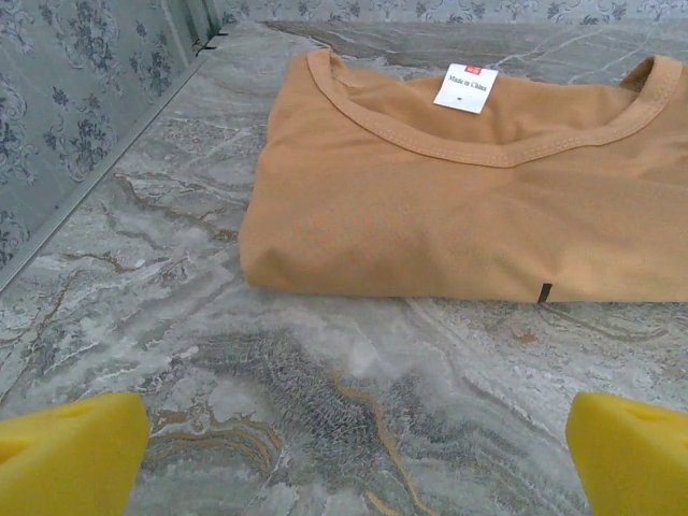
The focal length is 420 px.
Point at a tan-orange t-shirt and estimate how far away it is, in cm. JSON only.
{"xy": [461, 214], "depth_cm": 17.2}
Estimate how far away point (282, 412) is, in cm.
15.8
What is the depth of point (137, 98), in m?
0.380
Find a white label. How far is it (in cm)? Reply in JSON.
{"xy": [466, 88], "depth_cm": 22.2}
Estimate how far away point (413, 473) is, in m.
0.141
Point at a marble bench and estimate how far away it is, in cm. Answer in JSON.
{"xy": [321, 409], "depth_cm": 15.7}
